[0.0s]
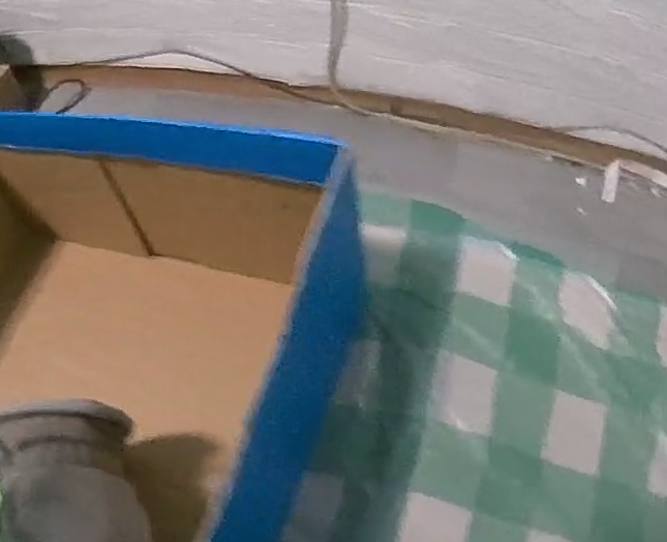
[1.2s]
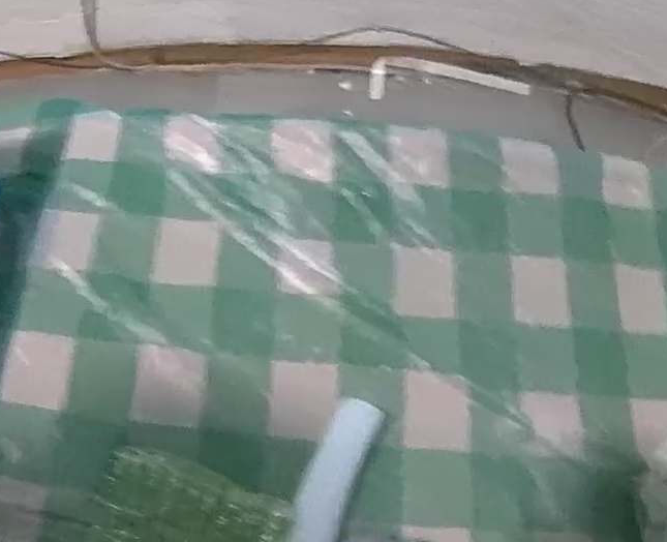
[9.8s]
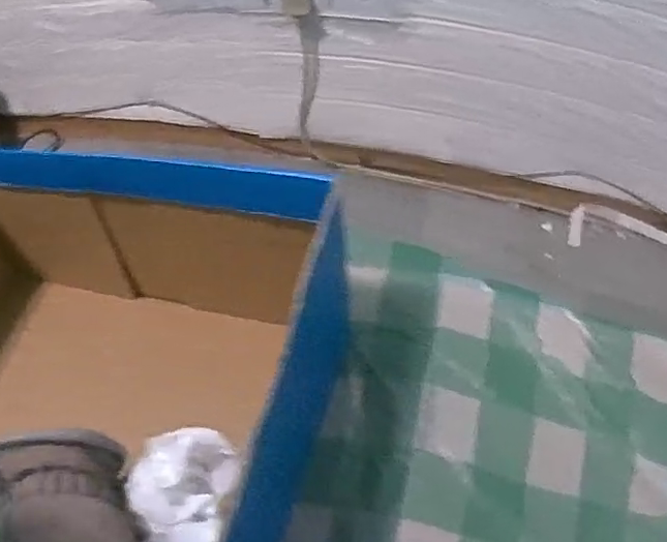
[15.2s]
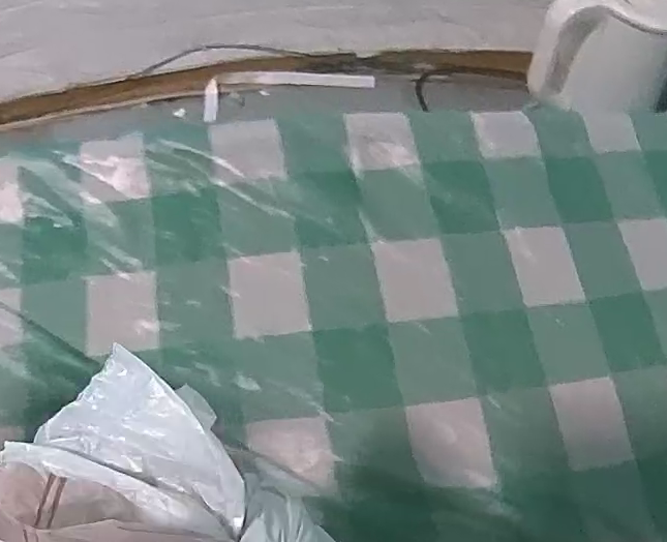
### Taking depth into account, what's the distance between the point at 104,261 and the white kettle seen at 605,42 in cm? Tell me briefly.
59.6 cm or so.

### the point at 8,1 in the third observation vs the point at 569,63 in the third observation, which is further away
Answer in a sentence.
It's the point at 8,1 in the third observation.

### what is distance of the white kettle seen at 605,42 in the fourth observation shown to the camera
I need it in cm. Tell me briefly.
About 62.4 cm from the camera.

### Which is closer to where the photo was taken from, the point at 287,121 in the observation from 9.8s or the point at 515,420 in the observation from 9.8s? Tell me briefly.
The point at 515,420 in the observation from 9.8s, it seems.

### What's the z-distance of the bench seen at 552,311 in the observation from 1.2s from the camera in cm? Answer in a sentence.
It's about 30.0 cm away.

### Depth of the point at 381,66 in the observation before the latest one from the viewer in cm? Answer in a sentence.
Its depth is about 83.3 cm.

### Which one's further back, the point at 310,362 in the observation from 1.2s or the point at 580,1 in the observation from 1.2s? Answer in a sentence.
The point at 580,1 in the observation from 1.2s is the farther one.

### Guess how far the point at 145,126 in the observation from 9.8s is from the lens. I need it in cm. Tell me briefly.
Maybe 102.0 cm.

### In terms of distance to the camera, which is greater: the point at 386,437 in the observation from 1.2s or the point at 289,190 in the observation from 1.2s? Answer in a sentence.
I'd go with the point at 289,190 in the observation from 1.2s.

